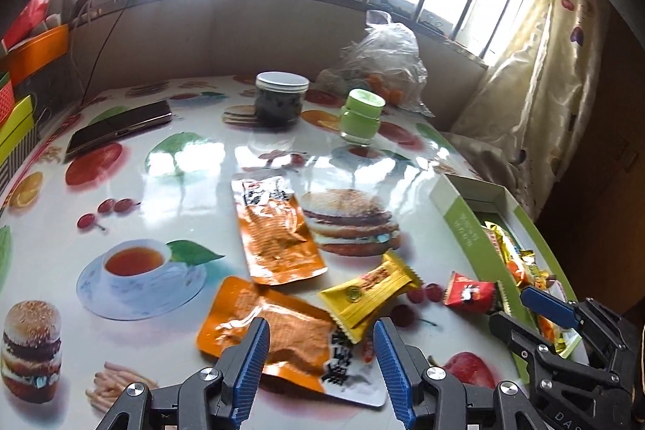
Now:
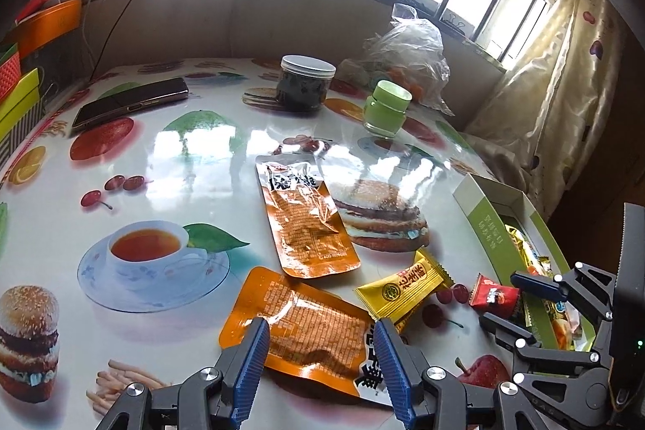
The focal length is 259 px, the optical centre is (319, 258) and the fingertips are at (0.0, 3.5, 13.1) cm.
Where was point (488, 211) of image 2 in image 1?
[462, 210]
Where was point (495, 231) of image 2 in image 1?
[470, 229]
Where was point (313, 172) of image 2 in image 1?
[285, 186]
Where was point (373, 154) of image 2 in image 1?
[347, 162]
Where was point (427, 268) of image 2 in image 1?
[391, 269]
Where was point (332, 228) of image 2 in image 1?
[300, 237]
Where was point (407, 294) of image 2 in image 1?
[370, 295]
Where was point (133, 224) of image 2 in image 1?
[123, 243]
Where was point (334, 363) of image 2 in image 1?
[300, 361]
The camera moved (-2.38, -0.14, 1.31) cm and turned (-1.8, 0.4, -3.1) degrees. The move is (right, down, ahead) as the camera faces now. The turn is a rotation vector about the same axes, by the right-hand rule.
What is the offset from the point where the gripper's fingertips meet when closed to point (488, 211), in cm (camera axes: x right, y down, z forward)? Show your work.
In image 1: (462, 210)
Lens distortion: too large to triangulate
Estimated depth ≈ 22.4 cm
Right of the camera ≈ 17.6 cm
Down from the camera ≈ -4.8 cm
From the fingertips = (right, down, depth) - fingertips = (17.6, -4.8, 22.4) - (0.0, 3.5, 13.1) = (17.6, -8.3, 9.3) cm
Is that point where the fingertips would close? no
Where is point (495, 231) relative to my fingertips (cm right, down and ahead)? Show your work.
In image 1: (470, 229)
Lens distortion: too large to triangulate
Estimated depth ≈ 21.7 cm
Right of the camera ≈ 17.9 cm
Down from the camera ≈ -2.7 cm
From the fingertips = (right, down, depth) - fingertips = (17.9, -2.7, 21.7) - (0.0, 3.5, 13.1) = (17.9, -6.2, 8.6) cm
Is that point where the fingertips would close? no
